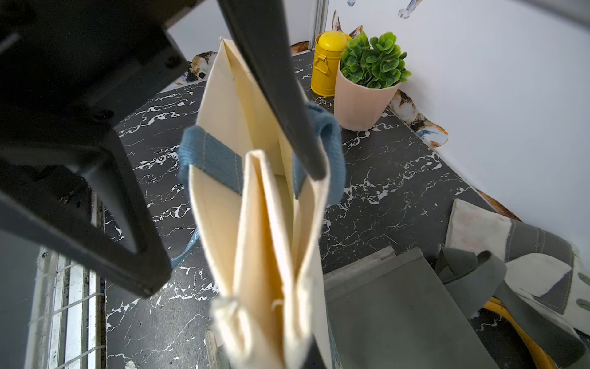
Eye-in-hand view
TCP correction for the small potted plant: Right: 16.1 cm; up: 9.9 cm
